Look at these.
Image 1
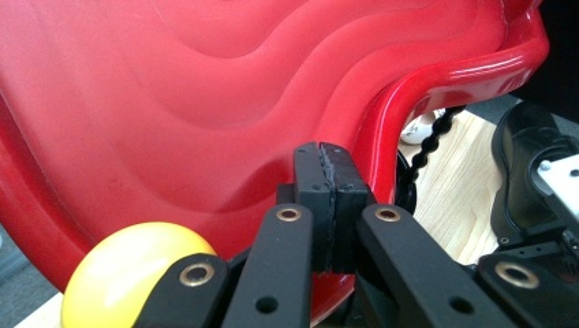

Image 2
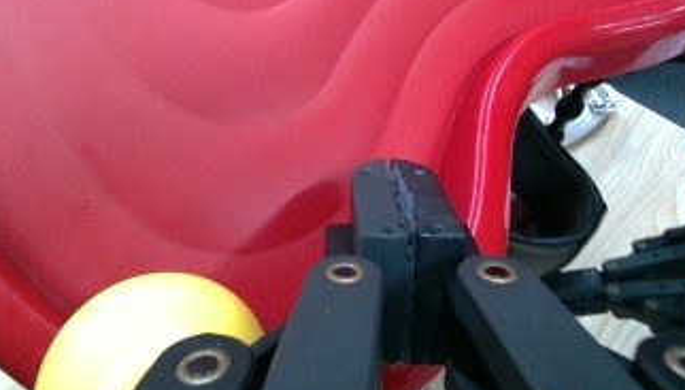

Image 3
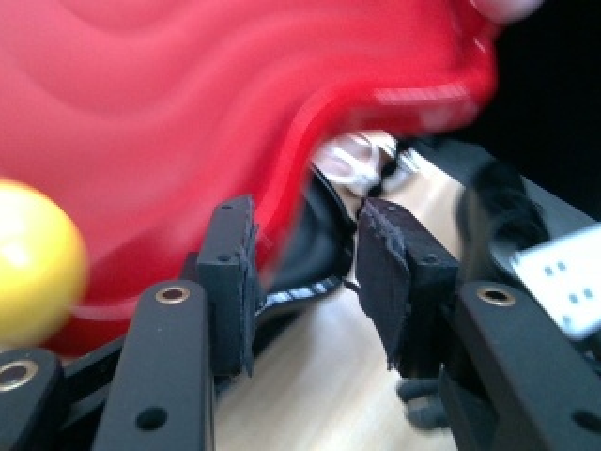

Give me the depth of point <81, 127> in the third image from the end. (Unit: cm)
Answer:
11.0 centimeters
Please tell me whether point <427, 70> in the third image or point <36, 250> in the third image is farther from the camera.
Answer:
point <427, 70> in the third image
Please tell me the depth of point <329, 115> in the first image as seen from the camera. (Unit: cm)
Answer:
14.7 centimeters
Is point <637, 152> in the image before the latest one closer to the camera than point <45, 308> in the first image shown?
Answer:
no
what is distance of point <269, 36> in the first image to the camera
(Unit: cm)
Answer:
14.7 centimeters
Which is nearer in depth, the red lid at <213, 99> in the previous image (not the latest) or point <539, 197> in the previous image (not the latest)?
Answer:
the red lid at <213, 99> in the previous image (not the latest)
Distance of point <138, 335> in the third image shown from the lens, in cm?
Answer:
6.1 centimeters
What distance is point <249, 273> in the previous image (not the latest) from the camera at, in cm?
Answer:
12.2 centimeters
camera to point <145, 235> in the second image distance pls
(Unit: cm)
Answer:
11.2 centimeters
